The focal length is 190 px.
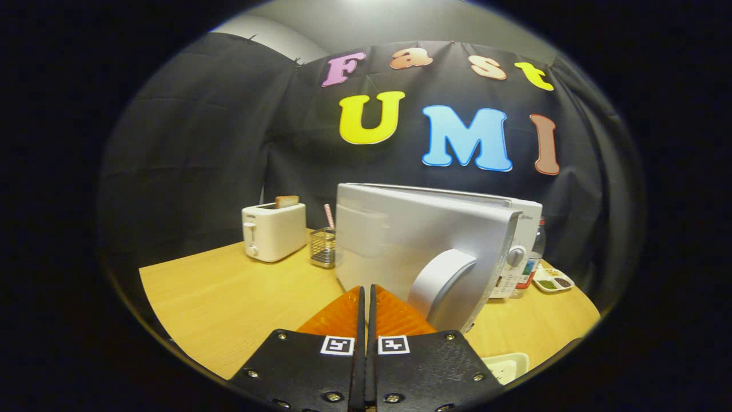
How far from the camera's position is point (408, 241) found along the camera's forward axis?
179 millimetres

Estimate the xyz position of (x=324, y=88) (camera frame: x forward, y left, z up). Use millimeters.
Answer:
(777, 255, 774)

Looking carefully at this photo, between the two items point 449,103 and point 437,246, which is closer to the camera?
point 437,246

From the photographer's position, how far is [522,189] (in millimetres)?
520

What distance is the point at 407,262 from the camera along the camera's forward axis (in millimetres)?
177

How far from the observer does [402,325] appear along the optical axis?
86mm

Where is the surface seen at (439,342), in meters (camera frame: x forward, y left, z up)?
(0.060, -0.030, -0.066)

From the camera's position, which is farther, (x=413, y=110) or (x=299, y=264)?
(x=413, y=110)

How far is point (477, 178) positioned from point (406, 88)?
0.540 m

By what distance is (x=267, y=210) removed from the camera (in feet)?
1.533

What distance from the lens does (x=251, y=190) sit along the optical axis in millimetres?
838

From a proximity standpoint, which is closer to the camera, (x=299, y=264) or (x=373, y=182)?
(x=299, y=264)

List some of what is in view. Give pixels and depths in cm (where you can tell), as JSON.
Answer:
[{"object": "toaster", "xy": [273, 232], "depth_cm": 45.1}, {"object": "tabletop", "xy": [228, 297], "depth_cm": 26.8}, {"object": "wire holder", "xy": [323, 248]}, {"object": "swung-open microwave door", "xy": [420, 243], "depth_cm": 16.3}]

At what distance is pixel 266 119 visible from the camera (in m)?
0.805

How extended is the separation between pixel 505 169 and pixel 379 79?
0.733 m

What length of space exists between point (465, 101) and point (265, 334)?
98.7 centimetres

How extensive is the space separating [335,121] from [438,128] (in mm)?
460

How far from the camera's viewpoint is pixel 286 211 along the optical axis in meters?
0.503
